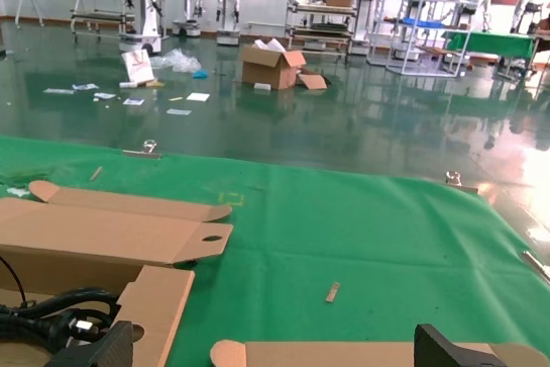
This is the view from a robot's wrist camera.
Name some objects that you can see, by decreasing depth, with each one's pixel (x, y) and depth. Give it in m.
- clear plastic bag: [176, 60], 4.776 m
- large cardboard box: [278, 70], 4.054 m

